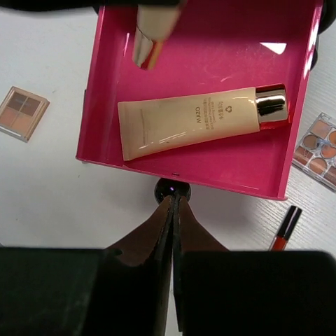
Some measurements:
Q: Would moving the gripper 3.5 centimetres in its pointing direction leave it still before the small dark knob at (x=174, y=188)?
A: Yes
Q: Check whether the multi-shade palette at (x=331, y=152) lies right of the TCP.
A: Yes
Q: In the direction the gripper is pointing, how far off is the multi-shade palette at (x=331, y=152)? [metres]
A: 0.137 metres along the approach axis.
